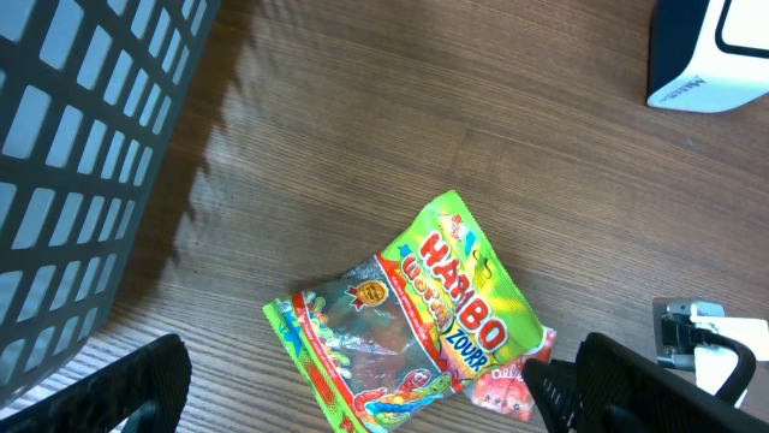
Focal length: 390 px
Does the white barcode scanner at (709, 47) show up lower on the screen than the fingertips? no
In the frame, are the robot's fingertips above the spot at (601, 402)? yes
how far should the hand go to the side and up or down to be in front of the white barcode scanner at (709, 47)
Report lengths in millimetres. 250 mm to the right, 59 mm up
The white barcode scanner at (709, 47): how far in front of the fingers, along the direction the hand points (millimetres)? 255 mm
